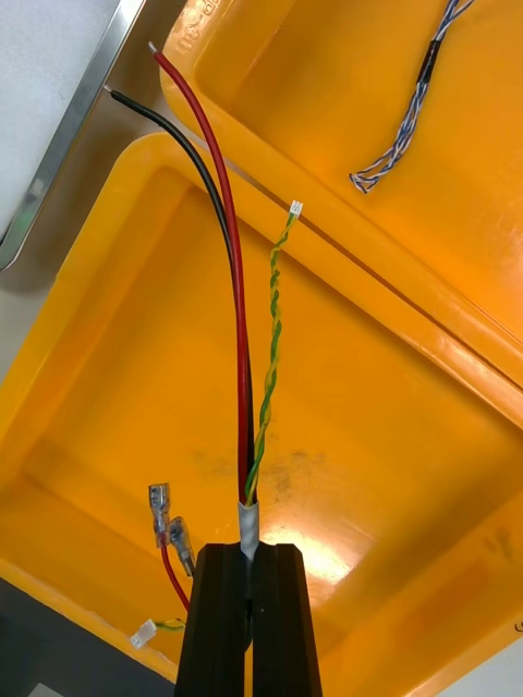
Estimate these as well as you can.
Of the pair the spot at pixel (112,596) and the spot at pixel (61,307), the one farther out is the spot at pixel (112,596).
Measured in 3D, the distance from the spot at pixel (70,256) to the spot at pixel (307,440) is 19.2 cm.
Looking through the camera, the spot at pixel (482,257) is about 25.0 cm away.
